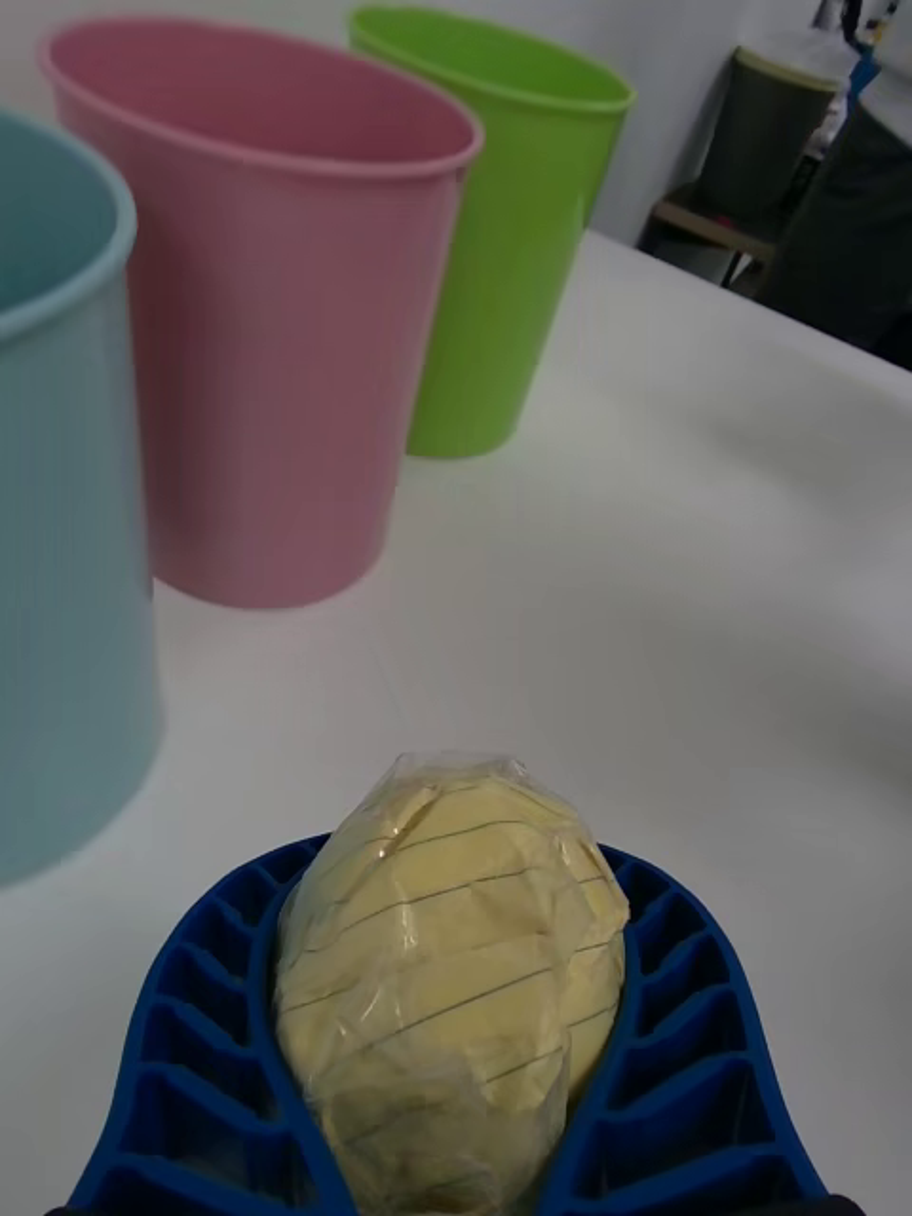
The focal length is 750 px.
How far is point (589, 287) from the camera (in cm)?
76.7
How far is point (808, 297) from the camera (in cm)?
111.7
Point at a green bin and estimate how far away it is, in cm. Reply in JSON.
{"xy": [551, 133], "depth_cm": 36.9}
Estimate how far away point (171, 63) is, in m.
0.319
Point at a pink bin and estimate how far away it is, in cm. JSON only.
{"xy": [289, 259], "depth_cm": 25.6}
